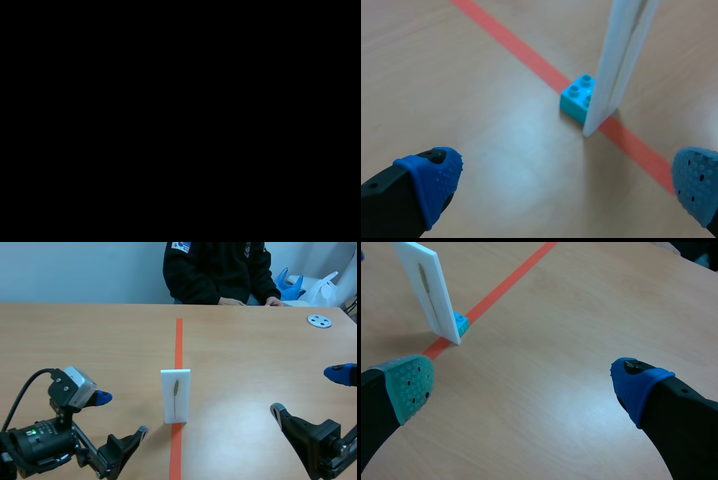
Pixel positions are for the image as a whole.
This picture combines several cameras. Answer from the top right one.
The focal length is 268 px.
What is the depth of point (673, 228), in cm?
18.2
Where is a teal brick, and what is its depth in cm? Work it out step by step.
Location: (579, 96)
Edges: (570, 117), (581, 75)
Apparent size = √((581 - 570)² + (117 - 75)²) = 43 px
True size ≈ 3.3 cm
Distance from the camera = focal length × true size / apparent size = 268 × 3.3 / 43 = 20.6 cm
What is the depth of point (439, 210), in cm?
9.8
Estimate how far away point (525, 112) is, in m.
0.218
